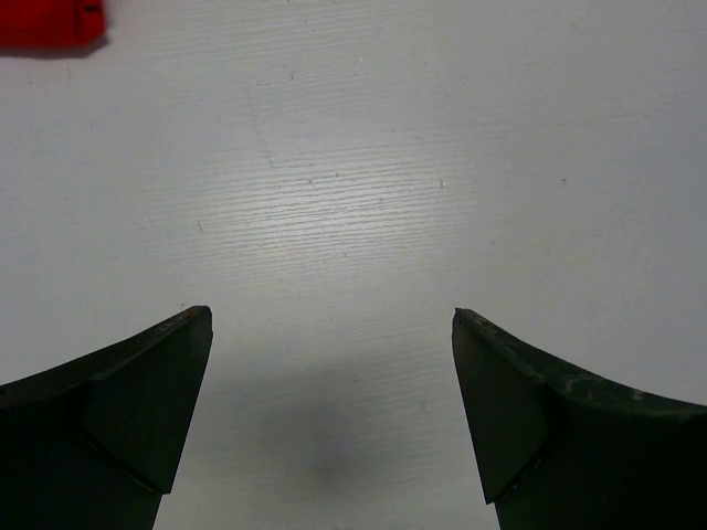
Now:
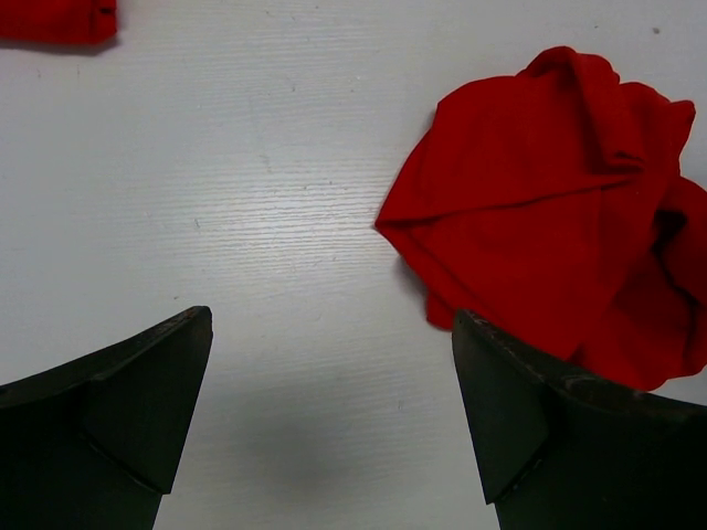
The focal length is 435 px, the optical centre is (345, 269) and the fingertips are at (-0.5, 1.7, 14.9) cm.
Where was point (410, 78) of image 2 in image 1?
[416, 56]
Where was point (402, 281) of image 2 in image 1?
[418, 275]
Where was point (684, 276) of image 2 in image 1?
out of view
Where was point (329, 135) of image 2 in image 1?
[333, 123]
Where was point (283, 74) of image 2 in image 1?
[281, 62]
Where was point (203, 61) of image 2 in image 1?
[197, 54]
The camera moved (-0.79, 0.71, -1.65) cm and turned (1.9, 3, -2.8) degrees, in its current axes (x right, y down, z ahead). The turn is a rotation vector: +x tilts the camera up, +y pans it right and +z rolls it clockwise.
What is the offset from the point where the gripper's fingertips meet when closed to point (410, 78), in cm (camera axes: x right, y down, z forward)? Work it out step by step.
In image 1: (416, 56)
Lens distortion: small
With the camera's turn undone = (416, 56) rotated by (-1.9, -3, 2.8) degrees = (402, 78)
Parallax in x = 402 − 410 = -8 px, too small to triangulate
Depth ≈ 32.7 cm
Right of the camera = (x − centre x) × depth ÷ focal length = (410 − 345) × 32.7 ÷ 435 = 4.9 cm
Down from the camera = (y − centre y) × depth ÷ focal length = (78 − 269) × 32.7 ÷ 435 = -14.4 cm
From the fingertips = (right, down, depth) − fingertips = (4.9, -14.4, 32.7) − (-0.5, 1.7, 14.9) = (5.4, -16.1, 17.8) cm
Is that point where the fingertips would close? no
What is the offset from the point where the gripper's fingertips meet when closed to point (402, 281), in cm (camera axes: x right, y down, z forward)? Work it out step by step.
In image 1: (418, 275)
Lens distortion: small, but the parallax is too slight for a reliable depth
Depth ≈ 31.5 cm
Right of the camera = (x − centre x) × depth ÷ focal length = (402 − 345) × 31.5 ÷ 435 = 4.1 cm
Down from the camera = (y − centre y) × depth ÷ focal length = (281 − 269) × 31.5 ÷ 435 = 0.9 cm
From the fingertips = (right, down, depth) − fingertips = (4.1, 0.9, 31.5) − (-0.5, 1.7, 14.9) = (4.6, -0.8, 16.6) cm
Is that point where the fingertips would close? no
